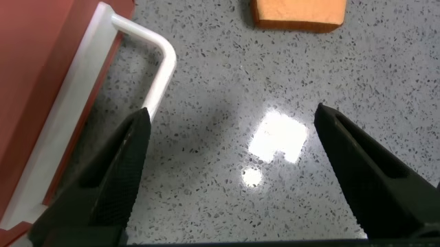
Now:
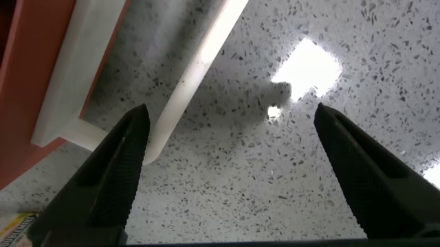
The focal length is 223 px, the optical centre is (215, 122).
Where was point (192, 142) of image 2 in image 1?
[168, 221]
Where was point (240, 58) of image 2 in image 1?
[196, 151]
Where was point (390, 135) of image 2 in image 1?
[319, 189]
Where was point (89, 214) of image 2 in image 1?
on the gripper
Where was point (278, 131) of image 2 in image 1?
[234, 200]
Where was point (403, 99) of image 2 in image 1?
[317, 161]
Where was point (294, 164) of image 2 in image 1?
[254, 226]
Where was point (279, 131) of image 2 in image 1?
[235, 200]
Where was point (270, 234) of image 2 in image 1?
out of view
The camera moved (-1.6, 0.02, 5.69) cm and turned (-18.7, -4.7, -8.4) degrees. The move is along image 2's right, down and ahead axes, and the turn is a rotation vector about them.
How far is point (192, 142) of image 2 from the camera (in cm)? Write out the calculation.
In image 1: (168, 221)
Lens distortion: small
Without the rotation = (168, 221) rotated by (18.7, 4.7, 8.4) degrees = (182, 136)
Parallax in x = 182 − 192 = -10 px
Pixels from centre = 182 − 215 = -33 px
Depth = (focal length × move right − pixels from centre × move ahead) ÷ parallax = (223 × (-1.6) − (-33) × 5.69) ÷ (-10) = (-356.8 − (-187.77)) ÷ (-10) = -169.03 ÷ (-10) = 16.9 cm
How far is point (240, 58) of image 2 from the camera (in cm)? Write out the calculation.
In image 1: (196, 151)
Lens distortion: small
Without the rotation = (196, 151) rotated by (18.7, 4.7, 8.4) degrees = (216, 76)
Parallax in x = 216 − 240 = -24 px
Pixels from centre = 216 − 215 = 1 px
Depth = (focal length × move right − pixels from centre × move ahead) ÷ parallax = (223 × (-1.6) − 1 × 5.69) ÷ (-24) = (-356.8 − 5.69) ÷ (-24) = -362.49 ÷ (-24) = 15.1 cm
